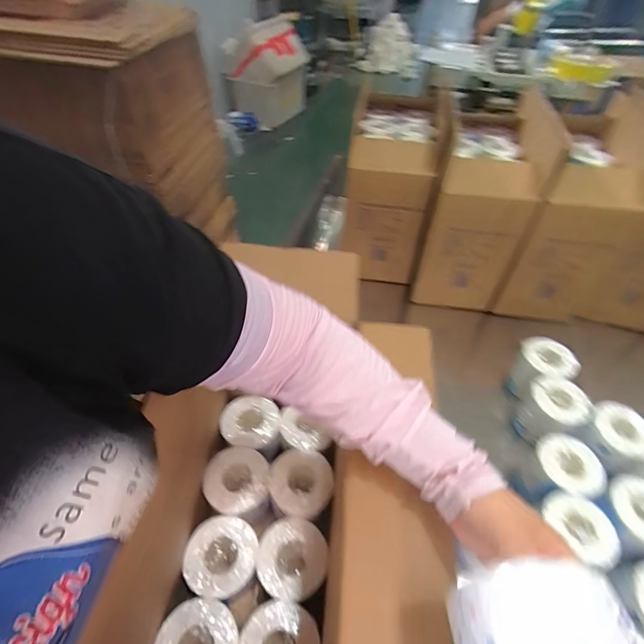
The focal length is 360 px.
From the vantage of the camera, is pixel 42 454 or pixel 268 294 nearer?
pixel 42 454

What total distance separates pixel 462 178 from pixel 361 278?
0.41m

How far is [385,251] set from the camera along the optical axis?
38.45 inches

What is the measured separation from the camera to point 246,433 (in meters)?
0.60

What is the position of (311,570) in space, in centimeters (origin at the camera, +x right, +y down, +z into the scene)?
(-1.5, 34.1, 48.0)

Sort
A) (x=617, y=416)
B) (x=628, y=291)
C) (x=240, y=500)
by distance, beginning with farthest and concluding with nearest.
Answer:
(x=628, y=291), (x=617, y=416), (x=240, y=500)

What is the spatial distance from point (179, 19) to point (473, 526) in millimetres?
1376

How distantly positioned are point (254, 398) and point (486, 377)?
0.76 meters

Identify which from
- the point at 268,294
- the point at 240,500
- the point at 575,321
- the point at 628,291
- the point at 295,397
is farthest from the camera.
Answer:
the point at 575,321

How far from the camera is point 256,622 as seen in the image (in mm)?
434

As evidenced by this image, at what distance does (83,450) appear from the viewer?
16.8cm

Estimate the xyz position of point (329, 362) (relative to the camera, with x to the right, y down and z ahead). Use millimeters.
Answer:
(6, 36, 319)

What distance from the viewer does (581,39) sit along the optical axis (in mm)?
1928

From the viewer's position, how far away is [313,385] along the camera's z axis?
31.6 cm

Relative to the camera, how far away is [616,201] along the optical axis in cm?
79.5

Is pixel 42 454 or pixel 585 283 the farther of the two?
pixel 585 283

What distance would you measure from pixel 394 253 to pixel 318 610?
78.6 cm

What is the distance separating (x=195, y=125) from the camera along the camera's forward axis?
4.537 feet

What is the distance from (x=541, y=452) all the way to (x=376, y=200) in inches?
24.51

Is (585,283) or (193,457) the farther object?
(585,283)

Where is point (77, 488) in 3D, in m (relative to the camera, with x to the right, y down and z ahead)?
(-0.115, 0.078, 0.168)

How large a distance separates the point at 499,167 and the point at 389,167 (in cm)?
22.3

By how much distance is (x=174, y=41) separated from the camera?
109.3 centimetres
